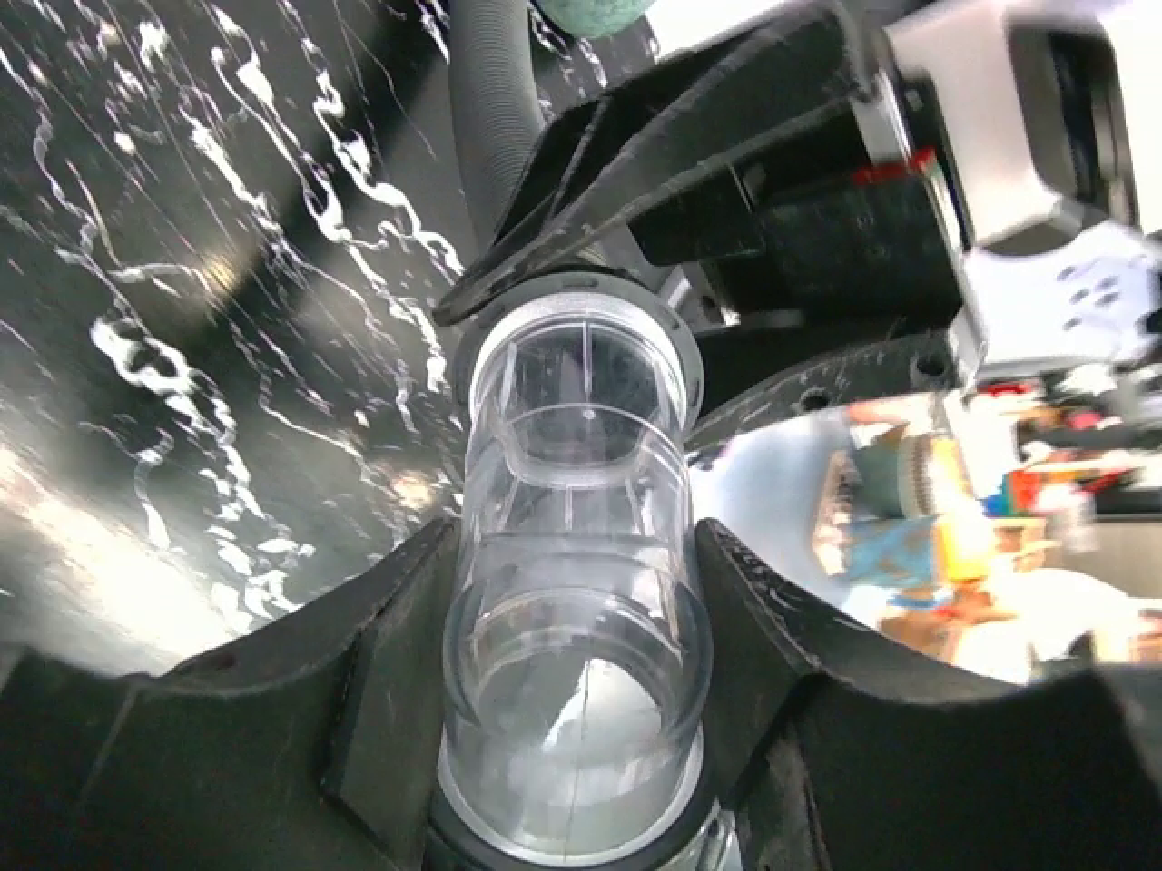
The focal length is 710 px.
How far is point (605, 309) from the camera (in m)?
0.160
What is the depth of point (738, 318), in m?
0.203
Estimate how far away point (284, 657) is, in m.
0.076
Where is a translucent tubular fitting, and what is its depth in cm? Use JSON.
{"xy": [578, 630], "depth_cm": 11.1}
